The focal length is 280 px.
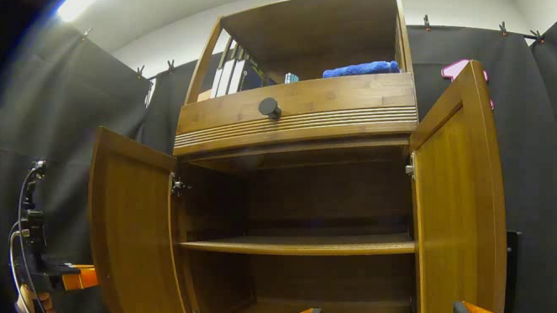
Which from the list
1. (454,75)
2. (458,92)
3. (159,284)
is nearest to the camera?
(458,92)

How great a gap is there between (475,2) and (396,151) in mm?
1584

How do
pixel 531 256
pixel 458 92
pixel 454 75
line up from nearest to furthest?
pixel 458 92 < pixel 531 256 < pixel 454 75

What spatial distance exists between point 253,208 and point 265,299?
370mm

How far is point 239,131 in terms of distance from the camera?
1.959 ft

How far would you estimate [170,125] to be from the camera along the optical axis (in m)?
1.355

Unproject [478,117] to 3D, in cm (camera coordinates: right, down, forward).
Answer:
(16.8, -4.7, 18.5)

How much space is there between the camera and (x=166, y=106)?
1398 mm

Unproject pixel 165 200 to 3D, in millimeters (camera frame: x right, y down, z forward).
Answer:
(-277, 101, 603)

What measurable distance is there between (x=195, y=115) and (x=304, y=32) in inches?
23.15

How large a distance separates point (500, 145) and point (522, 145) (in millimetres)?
100

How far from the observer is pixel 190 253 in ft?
2.101

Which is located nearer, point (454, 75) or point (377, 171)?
point (377, 171)

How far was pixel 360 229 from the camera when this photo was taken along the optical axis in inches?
29.95

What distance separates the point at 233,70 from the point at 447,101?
2.141 ft

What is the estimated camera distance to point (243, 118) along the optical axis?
0.605 metres

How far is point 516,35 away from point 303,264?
161.1cm

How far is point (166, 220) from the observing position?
591 mm

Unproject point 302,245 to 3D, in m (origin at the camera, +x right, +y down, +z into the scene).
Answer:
(0.040, 0.201, 0.515)

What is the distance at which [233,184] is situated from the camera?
0.885 m

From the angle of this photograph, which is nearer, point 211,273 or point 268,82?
point 211,273

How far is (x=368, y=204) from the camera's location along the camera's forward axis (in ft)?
2.540

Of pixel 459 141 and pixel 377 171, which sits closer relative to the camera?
pixel 459 141
